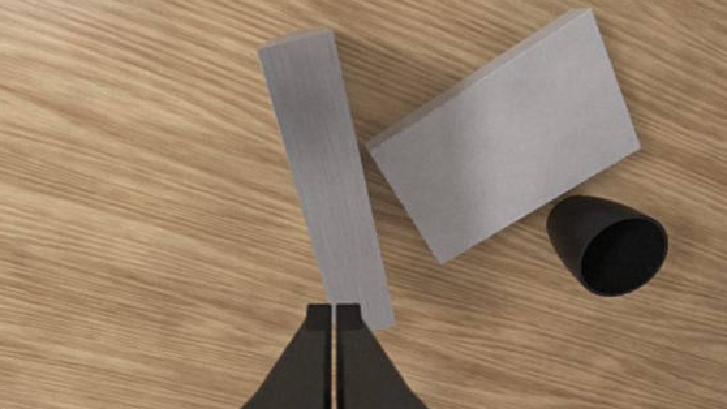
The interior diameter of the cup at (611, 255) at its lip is 5.2 cm.
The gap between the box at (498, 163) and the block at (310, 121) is 1.1 cm.
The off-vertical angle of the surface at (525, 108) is 90°.
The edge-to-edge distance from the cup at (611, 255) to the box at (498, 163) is 1.2 cm.
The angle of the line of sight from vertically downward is 23°.
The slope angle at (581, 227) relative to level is 87°.
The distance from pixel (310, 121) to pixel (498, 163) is 14.7 cm.
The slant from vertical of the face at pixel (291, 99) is 90°.
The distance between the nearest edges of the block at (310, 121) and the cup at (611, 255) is 11.9 cm.
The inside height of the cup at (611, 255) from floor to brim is 4.8 cm.
